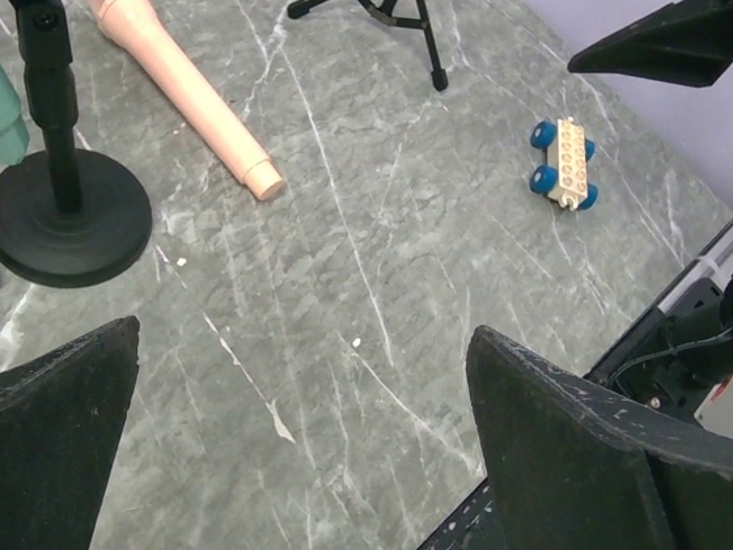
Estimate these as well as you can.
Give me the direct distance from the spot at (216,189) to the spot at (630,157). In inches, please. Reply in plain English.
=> From the spot at (216,189) to the spot at (630,157) it is 19.1 inches.
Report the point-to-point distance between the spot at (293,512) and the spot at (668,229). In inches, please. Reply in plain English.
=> In the real scene, the spot at (293,512) and the spot at (668,229) are separated by 19.9 inches, point to point.
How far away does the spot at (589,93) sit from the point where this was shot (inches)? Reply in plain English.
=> The range from the camera to the spot at (589,93) is 27.7 inches.
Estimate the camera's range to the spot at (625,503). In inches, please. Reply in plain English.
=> As far as I can tell, the spot at (625,503) is 3.0 inches from the camera.
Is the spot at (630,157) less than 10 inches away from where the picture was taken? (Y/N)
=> N
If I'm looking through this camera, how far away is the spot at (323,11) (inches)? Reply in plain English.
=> Looking through the camera, the spot at (323,11) is about 23.5 inches away.
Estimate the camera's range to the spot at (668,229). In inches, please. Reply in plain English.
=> The camera is separated from the spot at (668,229) by 24.9 inches.
